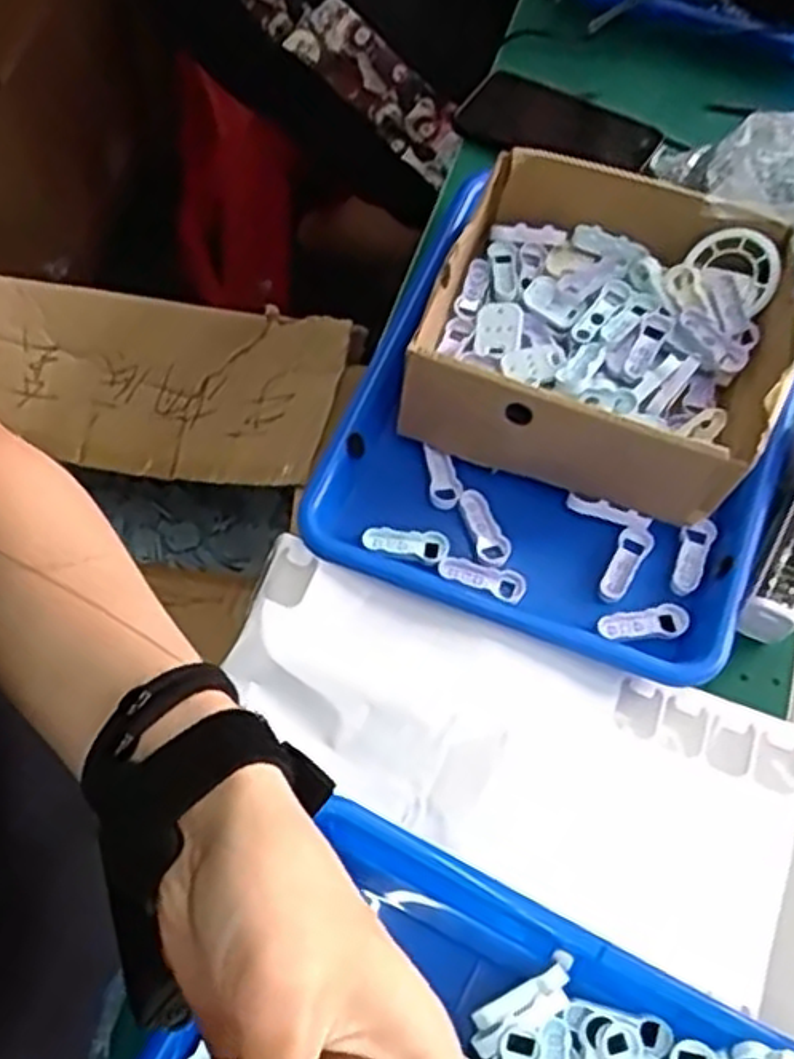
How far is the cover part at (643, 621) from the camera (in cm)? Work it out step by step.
Edges: (597, 621), (689, 621)
Real size ≈ 5.3 cm
Size in pixels = 689 - 597 = 92 px
Focal length ≈ 940 px
Distance from the camera = focal length · real size / size in pixels = 940 · 5.3 / 92 = 54.2 cm
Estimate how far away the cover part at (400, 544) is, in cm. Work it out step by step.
Edges: (363, 531), (449, 554)
Real size ≈ 5.4 cm
Size in pixels = √((449 - 363)² + (554 - 531)²) = 89 px
Distance from the camera = focal length · real size / size in pixels = 940 · 5.4 / 89 = 57.0 cm
